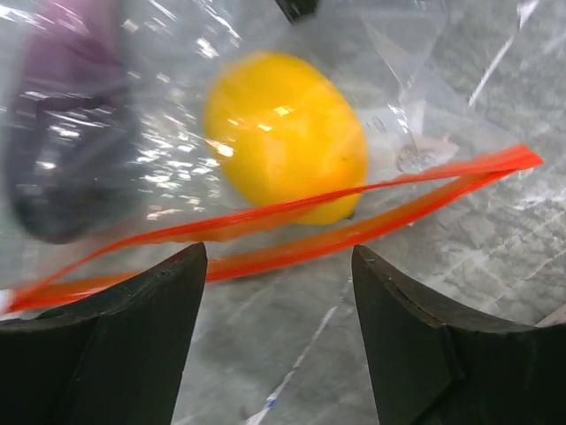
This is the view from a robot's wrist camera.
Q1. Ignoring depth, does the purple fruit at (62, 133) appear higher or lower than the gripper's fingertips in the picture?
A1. higher

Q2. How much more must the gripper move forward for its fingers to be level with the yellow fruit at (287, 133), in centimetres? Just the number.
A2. 3.3

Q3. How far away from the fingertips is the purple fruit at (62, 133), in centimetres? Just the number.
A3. 12.9

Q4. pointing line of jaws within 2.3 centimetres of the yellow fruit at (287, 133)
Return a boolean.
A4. false

